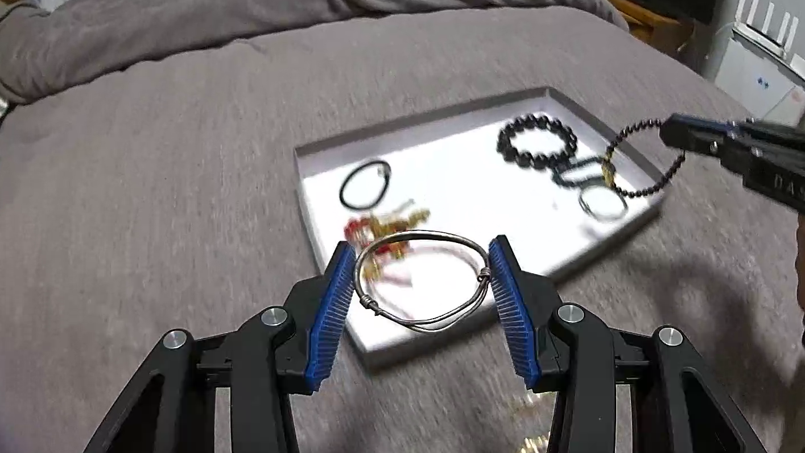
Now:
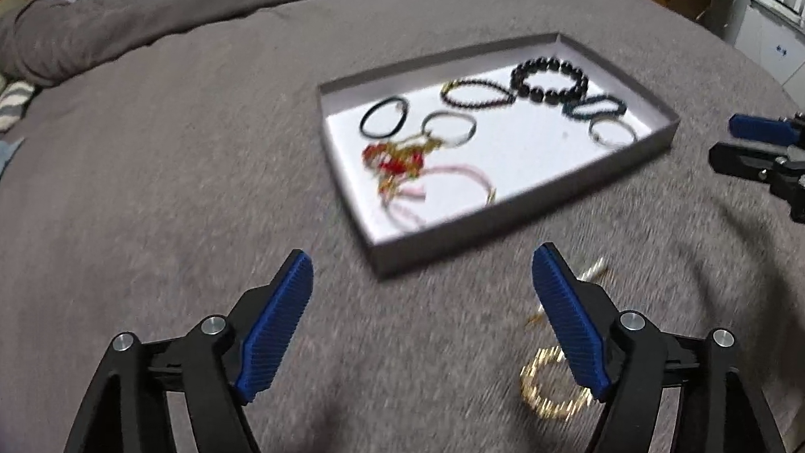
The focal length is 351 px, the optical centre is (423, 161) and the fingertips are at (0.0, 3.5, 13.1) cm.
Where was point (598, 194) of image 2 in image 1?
[587, 272]
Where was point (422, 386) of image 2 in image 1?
out of view
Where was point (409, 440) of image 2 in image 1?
out of view
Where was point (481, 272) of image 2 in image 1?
[470, 365]
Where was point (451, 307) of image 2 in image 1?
[441, 401]
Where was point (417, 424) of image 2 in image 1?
out of view
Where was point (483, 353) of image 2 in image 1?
[473, 445]
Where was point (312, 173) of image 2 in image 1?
[290, 246]
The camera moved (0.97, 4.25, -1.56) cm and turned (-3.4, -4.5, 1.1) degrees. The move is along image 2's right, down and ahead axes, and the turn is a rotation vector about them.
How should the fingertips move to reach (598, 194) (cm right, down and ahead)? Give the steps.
Same point in image 1: (587, 272)
Lens distortion: too large to triangulate
Estimated depth ≈ 24.2 cm
Right of the camera ≈ 13.2 cm
Down from the camera ≈ 2.5 cm
Offset = (right, down, depth) - fingertips = (13.2, 2.5, 24.2) - (0.0, 3.5, 13.1) = (13.2, -1.0, 11.1) cm
Would closing now pinch that exact spot? no
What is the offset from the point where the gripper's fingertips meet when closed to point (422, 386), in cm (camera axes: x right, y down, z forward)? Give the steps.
Same point in image 1: out of view, so can't triangulate
Estimated depth ≈ 15.4 cm
Right of the camera ≈ 0.0 cm
Down from the camera ≈ 11.5 cm
Offset = (right, down, depth) - fingertips = (0.0, 11.5, 15.4) - (0.0, 3.5, 13.1) = (0.0, 8.0, 2.3) cm
Would closing now pinch that exact spot? no
